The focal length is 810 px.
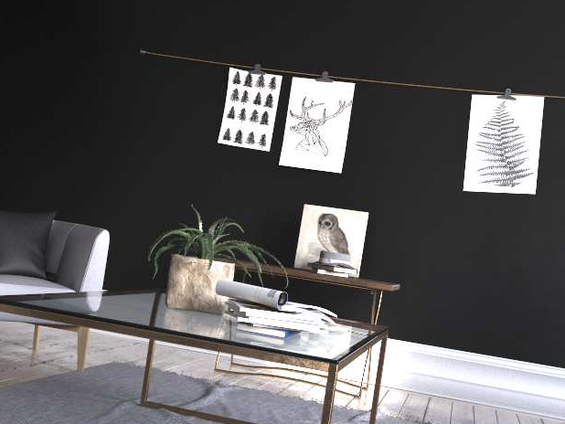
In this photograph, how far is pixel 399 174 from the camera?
18.6 ft

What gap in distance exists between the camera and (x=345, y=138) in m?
5.78

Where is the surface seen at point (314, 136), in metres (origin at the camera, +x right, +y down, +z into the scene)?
(0.23, -0.54, 5.83)

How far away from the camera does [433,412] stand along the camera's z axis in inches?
190

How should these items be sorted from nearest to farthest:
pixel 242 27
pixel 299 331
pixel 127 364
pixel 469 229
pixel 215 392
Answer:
pixel 299 331
pixel 215 392
pixel 127 364
pixel 469 229
pixel 242 27

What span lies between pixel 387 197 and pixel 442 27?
1.23 m

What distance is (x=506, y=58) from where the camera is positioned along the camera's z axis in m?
5.58

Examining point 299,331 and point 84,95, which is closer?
point 299,331

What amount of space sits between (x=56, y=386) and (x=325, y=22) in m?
3.28

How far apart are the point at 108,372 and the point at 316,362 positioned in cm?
260

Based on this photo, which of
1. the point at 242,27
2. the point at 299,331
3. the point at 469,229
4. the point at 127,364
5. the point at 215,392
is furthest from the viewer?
the point at 242,27

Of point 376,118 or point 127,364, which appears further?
point 376,118

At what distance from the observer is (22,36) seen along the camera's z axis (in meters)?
6.41

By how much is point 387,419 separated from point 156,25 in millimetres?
3468

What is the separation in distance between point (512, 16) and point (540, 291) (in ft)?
6.08

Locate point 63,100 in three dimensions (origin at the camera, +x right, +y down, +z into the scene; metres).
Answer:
(-1.71, -0.86, 6.29)

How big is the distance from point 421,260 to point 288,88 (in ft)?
5.11

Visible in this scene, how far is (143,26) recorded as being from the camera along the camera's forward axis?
619 cm

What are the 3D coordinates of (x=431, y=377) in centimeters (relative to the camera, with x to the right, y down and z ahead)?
(101, 112, 549)

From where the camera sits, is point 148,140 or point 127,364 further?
point 148,140

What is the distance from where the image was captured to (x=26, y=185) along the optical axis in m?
6.31

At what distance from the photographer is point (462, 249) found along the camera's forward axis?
218 inches

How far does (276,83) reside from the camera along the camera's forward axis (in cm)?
592
